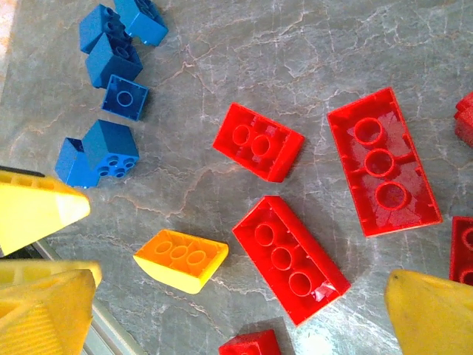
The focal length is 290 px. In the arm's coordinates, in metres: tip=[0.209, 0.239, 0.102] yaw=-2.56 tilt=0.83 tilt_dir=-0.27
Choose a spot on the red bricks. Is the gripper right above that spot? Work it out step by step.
Red bricks: pixel (290, 257)
Where the gripper would land: (318, 257)
Gap right in the image ≈ -0.018 m
Gap up in the image ≈ -0.002 m
Image right, in the arm's axes = (cos(yaw), sin(yaw)) = (cos(-2.56), sin(-2.56)) = (-0.836, -0.549)
Image up, in the arm's axes = (-sin(yaw), cos(yaw)) = (0.549, -0.836)
Move = gap right × image right + gap up × image up = -0.018 × (-0.836, -0.549) + (-0.002) × (0.549, -0.836) = (0.014, 0.012) m
New position = tip + move = (0.209, 0.239) + (0.014, 0.012) = (0.223, 0.251) m
Length of the move = √(0.014² + 0.012²) = 0.018 m
Lined up (within 0.02 m)? 0.018 < 0.02, so yes
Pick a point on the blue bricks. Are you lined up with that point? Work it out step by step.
Blue bricks: pixel (111, 59)
Where the gripper would land: (318, 257)
Gap right in the image ≈ -0.173 m
Gap up in the image ≈ 0.157 m
Image right, in the arm's axes = (cos(yaw), sin(yaw)) = (cos(-2.56), sin(-2.56)) = (-0.836, -0.549)
Image up, in the arm's axes = (-sin(yaw), cos(yaw)) = (0.549, -0.836)
Move = gap right × image right + gap up × image up = -0.173 × (-0.836, -0.549) + 0.157 × (0.549, -0.836) = (0.231, -0.036) m
New position = tip + move = (0.209, 0.239) + (0.231, -0.036) = (0.440, 0.203) m
Length of the move = √(0.231² + (-0.036)²) = 0.234 m
Lined up (within 0.02 m)? 0.234 ≥ 0.02, so no
